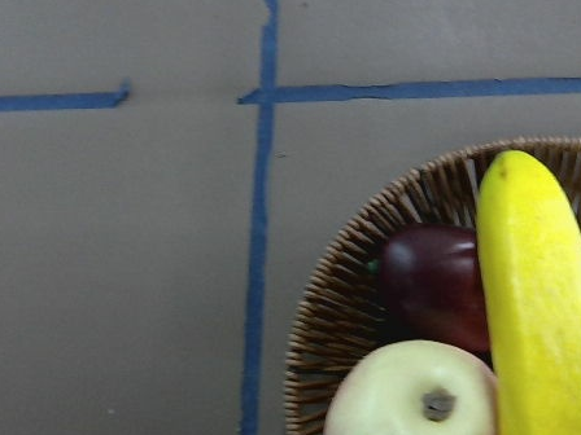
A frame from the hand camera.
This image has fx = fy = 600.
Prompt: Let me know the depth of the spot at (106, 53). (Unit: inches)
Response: The spot at (106, 53) sits about 14.8 in away.

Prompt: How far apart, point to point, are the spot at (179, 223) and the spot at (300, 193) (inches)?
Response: Straight line: 2.8 in.

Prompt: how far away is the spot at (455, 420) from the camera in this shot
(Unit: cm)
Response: Its depth is about 21.8 cm.

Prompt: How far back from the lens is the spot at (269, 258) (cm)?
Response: 33.4 cm, roughly.

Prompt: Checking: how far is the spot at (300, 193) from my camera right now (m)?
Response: I'd estimate 0.339 m.

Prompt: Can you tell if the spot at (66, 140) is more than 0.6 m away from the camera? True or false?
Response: False

